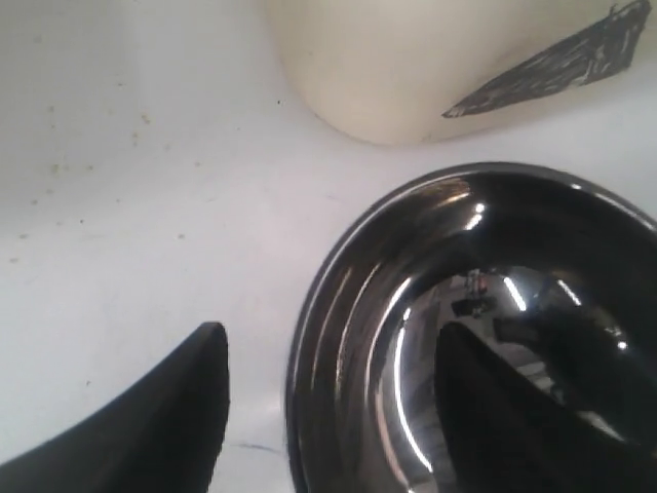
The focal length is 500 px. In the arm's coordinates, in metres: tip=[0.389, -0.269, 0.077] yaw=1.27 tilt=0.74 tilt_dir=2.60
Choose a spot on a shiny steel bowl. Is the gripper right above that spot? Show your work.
Shiny steel bowl: pixel (475, 348)
Where the gripper would land: (334, 358)
Offset right in the picture ≈ 0.024 m
Offset up in the picture ≈ 0.000 m
Picture right, in the arm's axes = (cos(yaw), sin(yaw)) = (cos(1.27), sin(1.27)) = (0.296, 0.955)
Picture up, in the arm's axes = (-sin(yaw), cos(yaw)) = (-0.955, 0.296)
Move = offset right × picture right + offset up × picture up = 0.024 × (0.296, 0.955) + 0.000 × (-0.955, 0.296) = (0.007, 0.023) m
New position = tip + move = (0.389, -0.269) + (0.007, 0.023) = (0.396, -0.246) m
Distance to move = √(0.007² + 0.023²) = 0.024 m
Lined up (within 0.02 m)? 0.024 ≥ 0.02, so no
